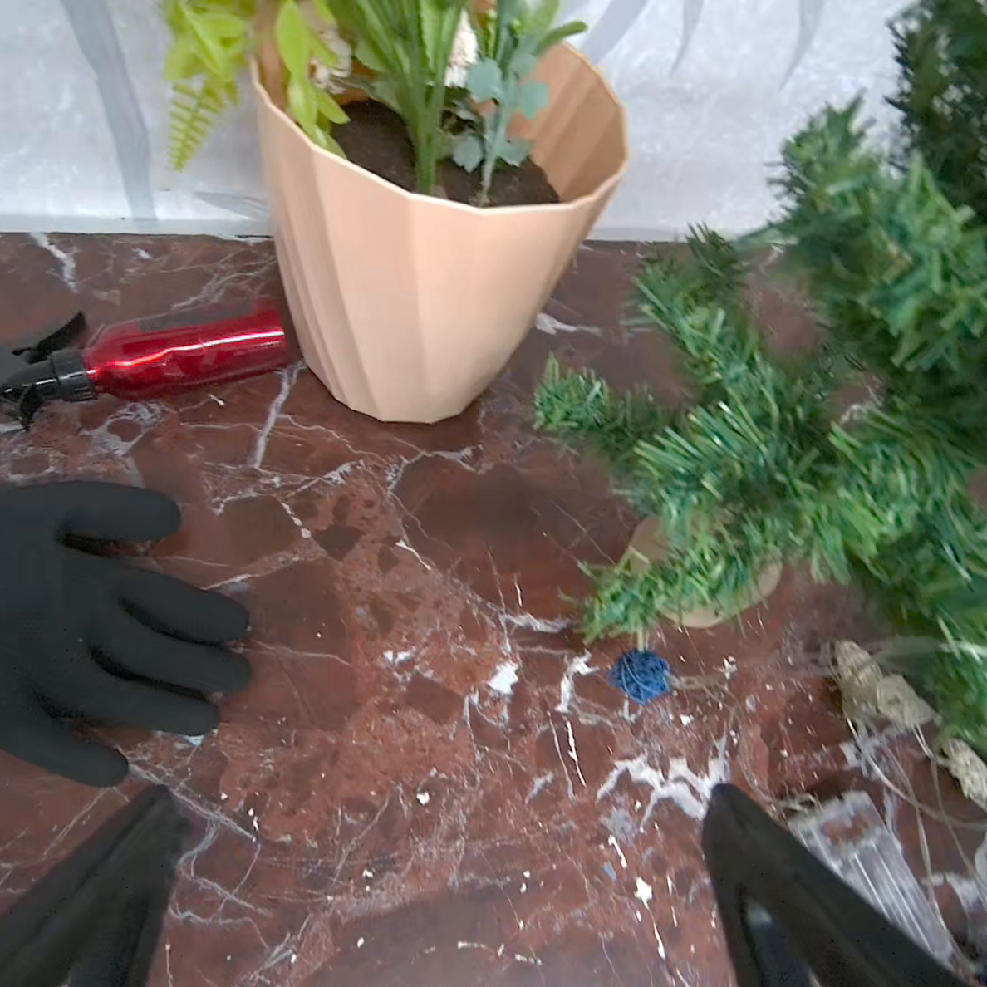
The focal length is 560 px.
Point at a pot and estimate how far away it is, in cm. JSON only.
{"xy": [419, 282], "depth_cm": 27.3}
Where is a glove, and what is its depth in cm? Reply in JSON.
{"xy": [25, 631], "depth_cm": 26.6}
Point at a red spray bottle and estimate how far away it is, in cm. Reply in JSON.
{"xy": [147, 358], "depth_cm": 34.3}
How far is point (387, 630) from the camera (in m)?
0.34
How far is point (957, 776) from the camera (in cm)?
36.8
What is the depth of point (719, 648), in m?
0.38
